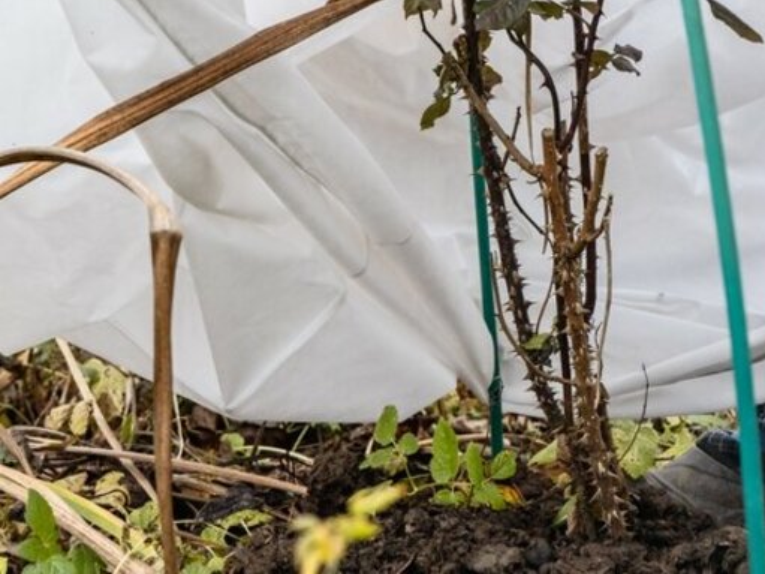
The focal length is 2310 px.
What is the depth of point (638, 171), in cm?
228.5
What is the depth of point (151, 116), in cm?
198.9
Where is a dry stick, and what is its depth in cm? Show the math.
Location: (583, 366)
Opposite edges: (547, 129), (610, 534)
Apparent span = sqrt((610 - 547)^2 + (534 - 129)^2) = 410 px
True span: about 36.3 cm
Depth = focal length * true span / apparent span = 2310 * 36.3 / 410 = 204.5 cm
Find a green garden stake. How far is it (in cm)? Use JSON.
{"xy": [481, 234], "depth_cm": 224.3}
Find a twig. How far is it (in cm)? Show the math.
Location: (193, 468)
Opposite edges: (59, 447), (307, 492)
Apparent span = sqrt((307 - 59)^2 + (492 - 447)^2) = 252 px
True span: about 25.6 cm
Depth = focal length * true span / apparent span = 2310 * 25.6 / 252 = 234.7 cm
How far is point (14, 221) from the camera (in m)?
2.153
